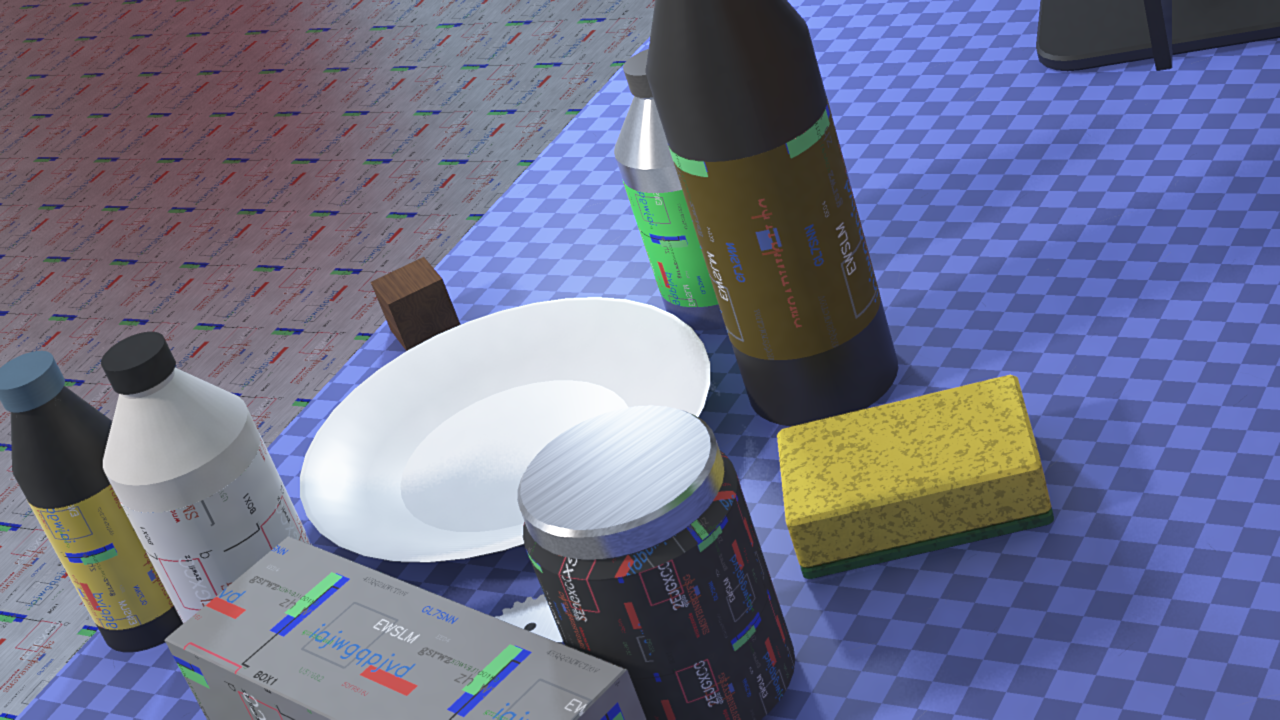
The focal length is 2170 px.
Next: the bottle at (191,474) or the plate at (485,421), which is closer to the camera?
The bottle

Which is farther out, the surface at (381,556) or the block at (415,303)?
The block at (415,303)

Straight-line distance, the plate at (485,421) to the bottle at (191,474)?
About 20.5 centimetres

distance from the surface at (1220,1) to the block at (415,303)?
About 49.8 centimetres

